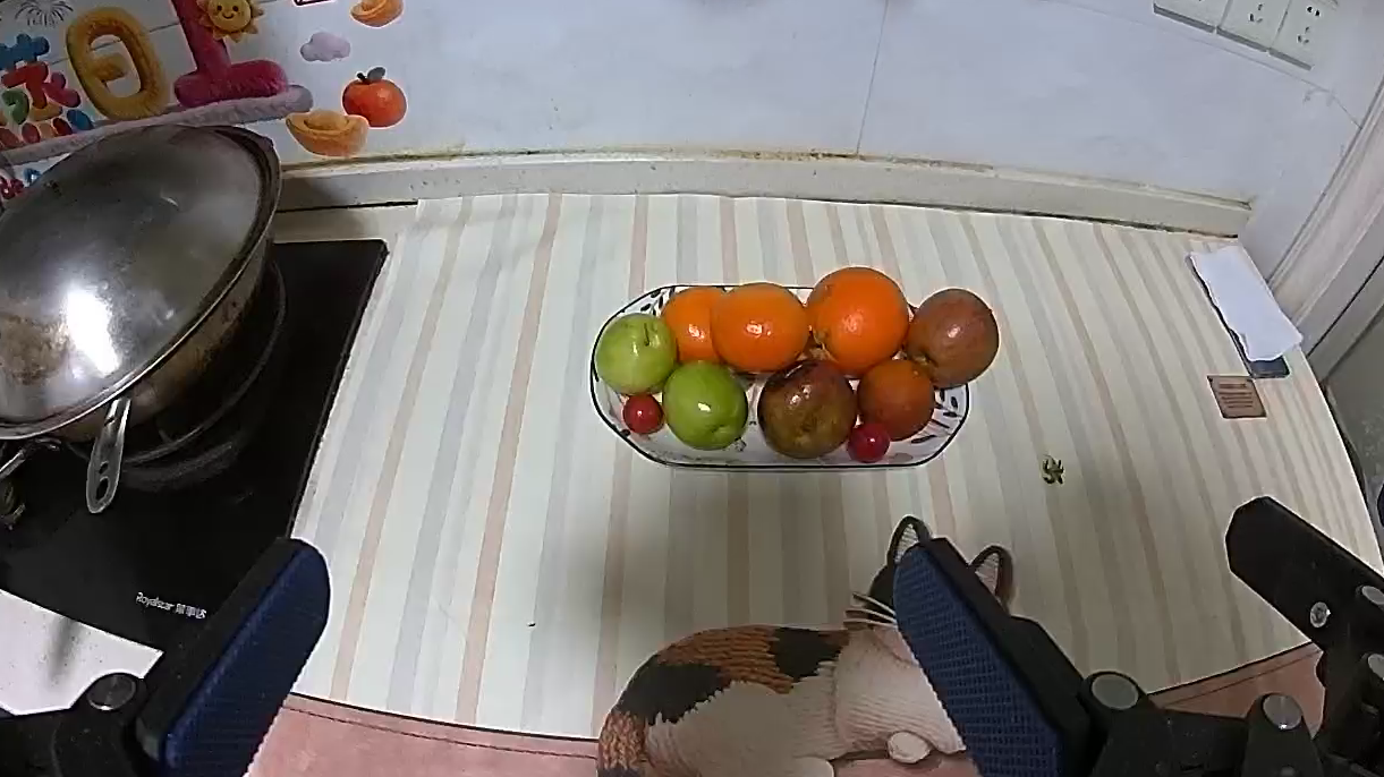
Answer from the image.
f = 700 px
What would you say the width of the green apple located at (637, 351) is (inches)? 2.1 inches.
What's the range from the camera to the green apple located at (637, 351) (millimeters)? 447 millimeters.
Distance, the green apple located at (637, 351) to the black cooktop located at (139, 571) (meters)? 0.409 meters.
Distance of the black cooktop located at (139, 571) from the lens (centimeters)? 41.9 centimeters.
